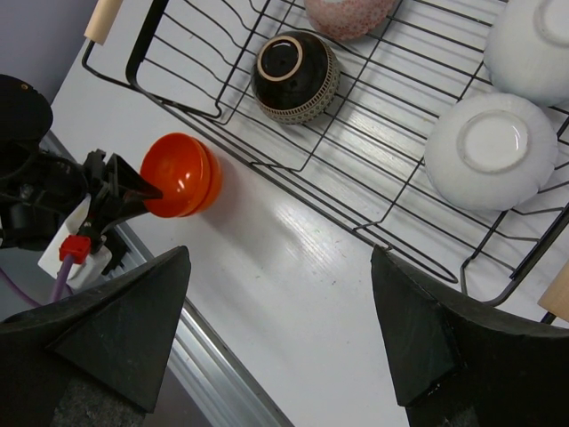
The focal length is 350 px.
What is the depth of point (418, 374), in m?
0.09
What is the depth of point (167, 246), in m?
0.55
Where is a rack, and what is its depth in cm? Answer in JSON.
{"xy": [352, 164], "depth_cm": 43.6}
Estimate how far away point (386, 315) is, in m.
0.12
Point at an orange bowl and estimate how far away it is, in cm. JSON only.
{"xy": [176, 166], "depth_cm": 49.7}
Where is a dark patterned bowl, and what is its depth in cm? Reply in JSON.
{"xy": [295, 76], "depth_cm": 38.2}
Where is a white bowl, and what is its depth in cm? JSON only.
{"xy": [491, 150], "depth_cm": 29.7}
